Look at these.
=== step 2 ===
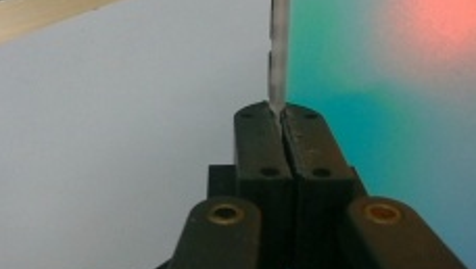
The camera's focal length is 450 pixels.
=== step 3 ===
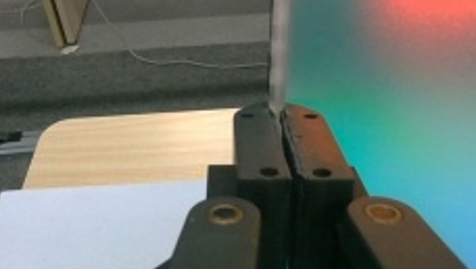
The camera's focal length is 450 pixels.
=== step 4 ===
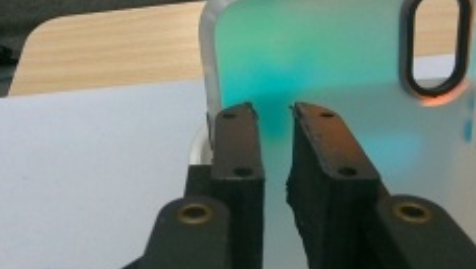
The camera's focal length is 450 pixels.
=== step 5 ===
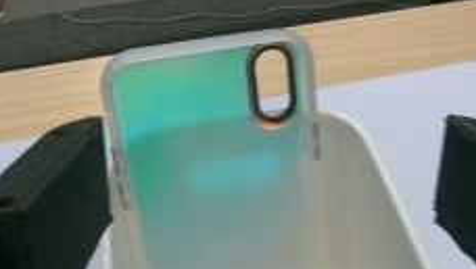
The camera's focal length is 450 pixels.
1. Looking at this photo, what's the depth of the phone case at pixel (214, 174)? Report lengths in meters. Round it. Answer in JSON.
{"answer_m": 0.18}
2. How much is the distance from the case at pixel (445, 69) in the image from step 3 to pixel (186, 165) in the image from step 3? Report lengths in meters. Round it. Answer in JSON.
{"answer_m": 0.25}
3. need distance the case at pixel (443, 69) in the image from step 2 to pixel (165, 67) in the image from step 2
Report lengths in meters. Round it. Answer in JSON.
{"answer_m": 0.23}
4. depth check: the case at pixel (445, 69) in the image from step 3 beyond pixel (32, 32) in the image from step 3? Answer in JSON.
{"answer": false}
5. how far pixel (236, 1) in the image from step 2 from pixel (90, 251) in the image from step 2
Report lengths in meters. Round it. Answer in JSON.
{"answer_m": 0.24}
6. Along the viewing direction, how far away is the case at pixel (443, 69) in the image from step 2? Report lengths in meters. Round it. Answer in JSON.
{"answer_m": 0.12}
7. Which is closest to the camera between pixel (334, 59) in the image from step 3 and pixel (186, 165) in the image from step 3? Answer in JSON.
{"answer": "pixel (334, 59) in the image from step 3"}
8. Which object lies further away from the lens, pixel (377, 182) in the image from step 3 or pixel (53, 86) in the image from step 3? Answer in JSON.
{"answer": "pixel (53, 86) in the image from step 3"}
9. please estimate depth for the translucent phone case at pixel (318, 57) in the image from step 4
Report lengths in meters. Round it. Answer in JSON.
{"answer_m": 0.10}
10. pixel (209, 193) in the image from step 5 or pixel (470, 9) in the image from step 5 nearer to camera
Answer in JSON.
{"answer": "pixel (209, 193) in the image from step 5"}
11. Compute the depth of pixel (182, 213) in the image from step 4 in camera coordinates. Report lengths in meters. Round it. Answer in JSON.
{"answer_m": 0.07}
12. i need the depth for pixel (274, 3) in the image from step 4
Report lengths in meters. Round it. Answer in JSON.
{"answer_m": 0.10}
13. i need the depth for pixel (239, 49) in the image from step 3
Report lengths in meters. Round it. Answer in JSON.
{"answer_m": 1.67}
